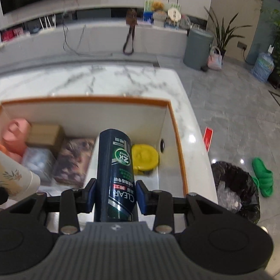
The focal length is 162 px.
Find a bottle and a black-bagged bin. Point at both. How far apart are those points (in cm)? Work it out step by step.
Bottle: at (115, 172), depth: about 13.4 cm
Black-bagged bin: at (235, 189), depth: about 46.8 cm
Gap across the image: about 47.0 cm
Depth gap = 46.8 - 13.4 = 33.4 cm
Distance = sqrt(gap across the image^2 + depth gap^2) = sqrt(47.0^2 + 33.4^2) = 57.7 cm
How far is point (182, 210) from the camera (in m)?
0.08
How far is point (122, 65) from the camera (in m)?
1.32
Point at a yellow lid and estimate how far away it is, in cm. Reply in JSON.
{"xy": [144, 158], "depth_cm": 26.8}
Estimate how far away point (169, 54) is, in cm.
143.9
